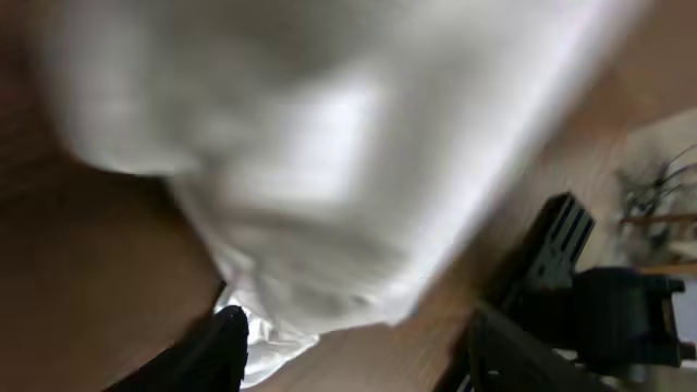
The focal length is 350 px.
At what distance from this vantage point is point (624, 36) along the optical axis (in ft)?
2.089

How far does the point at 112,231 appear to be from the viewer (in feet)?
0.947

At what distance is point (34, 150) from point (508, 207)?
50.0 centimetres

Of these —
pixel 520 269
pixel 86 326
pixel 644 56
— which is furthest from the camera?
pixel 644 56

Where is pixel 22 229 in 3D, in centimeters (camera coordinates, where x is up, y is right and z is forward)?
(-2.5, -25.0, 26.6)

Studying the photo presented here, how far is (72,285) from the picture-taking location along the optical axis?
10.58 inches

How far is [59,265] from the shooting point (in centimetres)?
26.9

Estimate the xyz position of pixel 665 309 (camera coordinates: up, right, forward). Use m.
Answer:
(-0.091, 0.252, 0.280)

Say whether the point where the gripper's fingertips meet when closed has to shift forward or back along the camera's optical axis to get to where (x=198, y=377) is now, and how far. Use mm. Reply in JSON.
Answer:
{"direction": "back", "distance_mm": 25}

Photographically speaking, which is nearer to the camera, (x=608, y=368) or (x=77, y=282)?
(x=77, y=282)

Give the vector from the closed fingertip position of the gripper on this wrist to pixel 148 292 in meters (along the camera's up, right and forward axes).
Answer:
(-0.045, -0.164, 0.192)

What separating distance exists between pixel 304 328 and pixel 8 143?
284 mm

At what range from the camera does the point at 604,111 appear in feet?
2.021

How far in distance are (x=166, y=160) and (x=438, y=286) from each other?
305mm

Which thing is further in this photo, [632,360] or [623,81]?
[623,81]

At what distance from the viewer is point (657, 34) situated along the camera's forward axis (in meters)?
0.606

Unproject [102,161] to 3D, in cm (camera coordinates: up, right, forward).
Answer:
(3.0, -21.2, 29.9)

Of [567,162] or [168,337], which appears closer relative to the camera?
[168,337]

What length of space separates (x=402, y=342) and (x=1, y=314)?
12.86 inches

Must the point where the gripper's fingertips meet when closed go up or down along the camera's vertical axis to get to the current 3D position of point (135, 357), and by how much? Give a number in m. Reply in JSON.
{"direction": "down", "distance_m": 0.091}

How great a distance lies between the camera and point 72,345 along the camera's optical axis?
0.259 m

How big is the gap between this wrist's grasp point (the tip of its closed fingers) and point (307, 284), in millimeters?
243

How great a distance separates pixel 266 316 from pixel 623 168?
626 mm

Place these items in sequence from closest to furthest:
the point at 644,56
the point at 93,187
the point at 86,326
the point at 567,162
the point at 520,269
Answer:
the point at 86,326, the point at 93,187, the point at 520,269, the point at 567,162, the point at 644,56

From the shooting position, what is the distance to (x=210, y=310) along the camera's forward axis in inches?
11.85

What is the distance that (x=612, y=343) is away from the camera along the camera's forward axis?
30.3cm

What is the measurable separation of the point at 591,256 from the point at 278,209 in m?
0.467
